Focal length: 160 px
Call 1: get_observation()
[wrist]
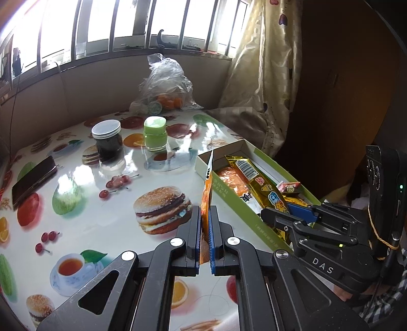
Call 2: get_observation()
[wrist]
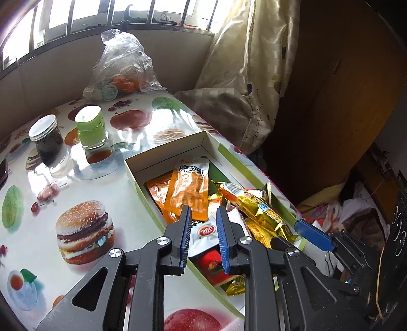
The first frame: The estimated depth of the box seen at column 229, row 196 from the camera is 25.5 centimeters.
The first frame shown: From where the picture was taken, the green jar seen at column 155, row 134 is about 31.5 centimeters away.
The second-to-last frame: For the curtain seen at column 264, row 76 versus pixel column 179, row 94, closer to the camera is pixel column 179, row 94.
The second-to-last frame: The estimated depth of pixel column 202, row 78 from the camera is 64.2 centimeters.
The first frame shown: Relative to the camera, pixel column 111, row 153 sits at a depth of 30.7 centimeters.
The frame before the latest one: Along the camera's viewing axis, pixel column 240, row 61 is 62.1 centimeters out.
